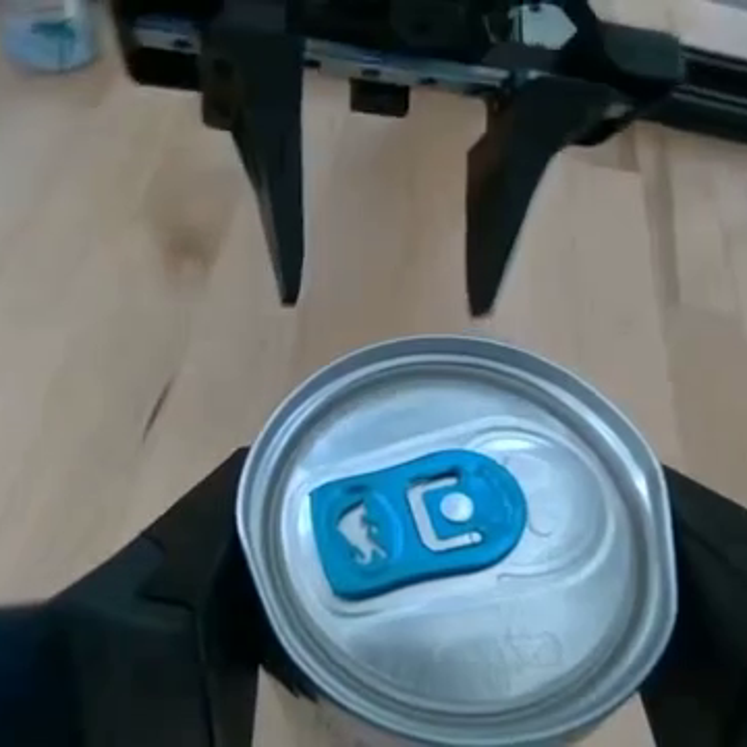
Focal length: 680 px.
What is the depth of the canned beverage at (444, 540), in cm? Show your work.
Actual size ≈ 5.0 cm
Endpoints: (241, 540), (671, 540)
Size in pixels = 671 − 241 = 430 px
Distance = focal length × actual size / size in pixels = 680 × 5.0 / 430 = 7.9 cm
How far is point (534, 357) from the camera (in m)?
0.093
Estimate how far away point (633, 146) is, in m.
0.436
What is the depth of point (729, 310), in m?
0.367
